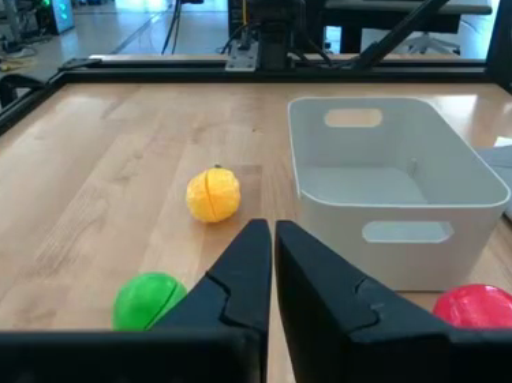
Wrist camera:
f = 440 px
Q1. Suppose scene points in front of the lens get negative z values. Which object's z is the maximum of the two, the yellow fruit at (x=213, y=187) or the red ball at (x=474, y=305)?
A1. the red ball

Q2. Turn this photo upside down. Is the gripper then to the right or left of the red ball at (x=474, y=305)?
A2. right

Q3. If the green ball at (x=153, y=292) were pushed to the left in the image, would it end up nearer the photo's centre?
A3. no

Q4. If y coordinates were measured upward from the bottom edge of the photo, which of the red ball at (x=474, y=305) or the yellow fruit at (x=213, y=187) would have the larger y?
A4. the yellow fruit

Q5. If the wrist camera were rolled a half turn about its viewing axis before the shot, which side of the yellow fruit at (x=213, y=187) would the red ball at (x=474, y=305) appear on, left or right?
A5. left

